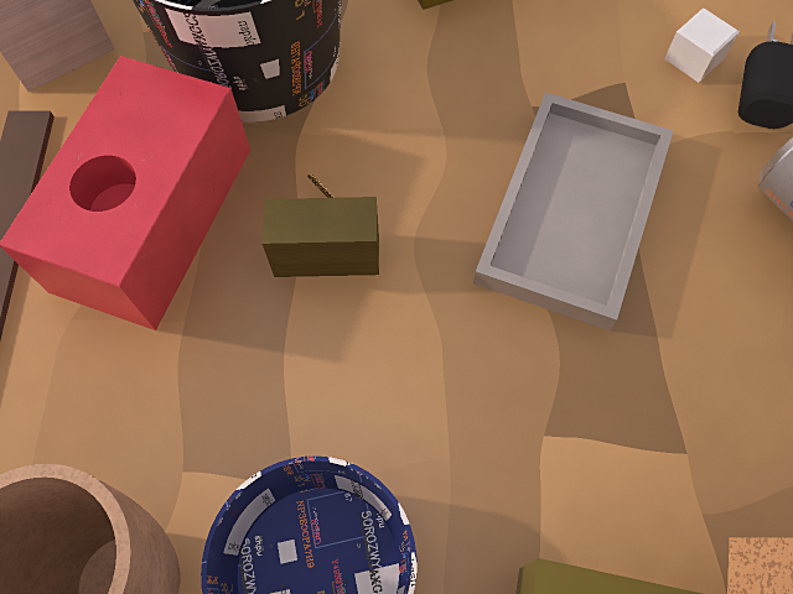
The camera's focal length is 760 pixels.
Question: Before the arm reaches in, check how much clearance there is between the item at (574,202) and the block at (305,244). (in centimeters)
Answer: ~4.7 centimeters

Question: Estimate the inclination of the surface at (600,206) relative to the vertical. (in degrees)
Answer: ~90 deg

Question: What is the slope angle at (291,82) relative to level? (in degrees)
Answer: ~84 deg

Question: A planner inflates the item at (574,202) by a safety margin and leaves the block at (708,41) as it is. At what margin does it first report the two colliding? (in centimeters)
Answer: ~4.8 centimeters

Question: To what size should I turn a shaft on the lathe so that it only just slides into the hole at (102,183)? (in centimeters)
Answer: ~3.0 centimeters

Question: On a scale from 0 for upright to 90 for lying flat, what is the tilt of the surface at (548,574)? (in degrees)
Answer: ~90 deg

